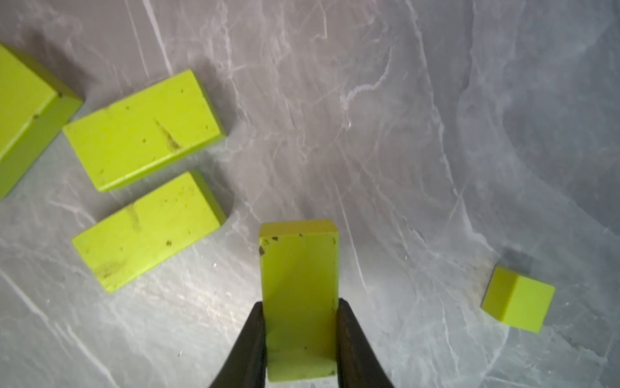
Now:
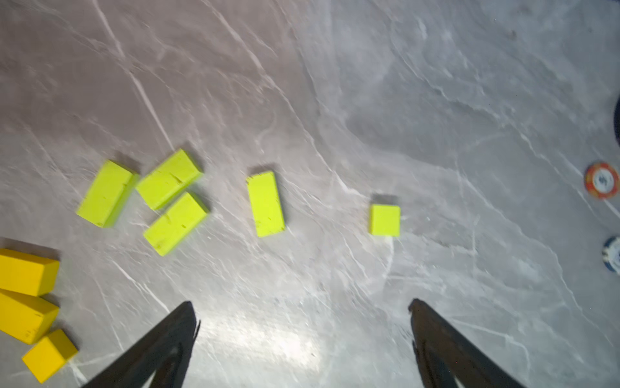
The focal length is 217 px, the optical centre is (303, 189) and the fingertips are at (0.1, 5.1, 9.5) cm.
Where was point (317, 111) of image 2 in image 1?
[465, 78]
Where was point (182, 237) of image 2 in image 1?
[161, 261]
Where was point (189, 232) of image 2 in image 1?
[177, 252]
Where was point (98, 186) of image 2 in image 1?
out of view
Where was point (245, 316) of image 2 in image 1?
out of view
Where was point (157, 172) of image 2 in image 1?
[123, 107]
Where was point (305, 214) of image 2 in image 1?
[395, 258]
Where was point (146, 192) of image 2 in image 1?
[89, 149]
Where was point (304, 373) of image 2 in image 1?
out of view
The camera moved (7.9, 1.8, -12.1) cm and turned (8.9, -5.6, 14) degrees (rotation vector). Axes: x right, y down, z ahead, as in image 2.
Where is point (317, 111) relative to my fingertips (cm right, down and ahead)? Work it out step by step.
Match in image 1: (465, 78)
Lens distortion: small
Corrected for the turn = (465, 78) rotated by (-8.9, 5.6, -14) degrees = (457, 74)
Disparity in x = 457 - 317 = 140 px
Pixels from centre = 457 - 303 = 154 px
Depth = (focal length × move right - pixels from centre × move ahead) / disparity = (217 × 7.9 - 154 × (-12.1)) / 140 = (1714.3 - (-1863.4)) / 140 = 3577.7 / 140 = 25.6 cm
Right of the camera ≈ 1.7 cm
Down from the camera ≈ -8.5 cm
From the fingertips = (right, down, depth) - fingertips = (1.7, -8.5, 25.6) - (0.1, 5.1, 9.5) = (1.6, -13.6, 16.1) cm
Is that point where the fingertips would close? no
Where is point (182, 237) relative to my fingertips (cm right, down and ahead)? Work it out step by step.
Match in image 1: (161, 261)
Lens distortion: small
Corrected for the turn = (161, 261) rotated by (-8.9, 5.6, -14) degrees = (206, 327)
Disparity in y = 327 - 237 = 90 px
Pixels from centre = 327 - 189 = 138 px
Depth = (focal length × move down - pixels from centre × move ahead) / disparity = (217 × 1.8 - 138 × (-12.1)) / 90 = (390.6 - (-1669.8)) / 90 = 2060.4 / 90 = 22.9 cm
Right of the camera ≈ -12.7 cm
Down from the camera ≈ 4.7 cm
From the fingertips = (right, down, depth) - fingertips = (-12.7, 4.7, 22.9) - (0.1, 5.1, 9.5) = (-12.8, -0.4, 13.4) cm
Is that point where the fingertips would close? no
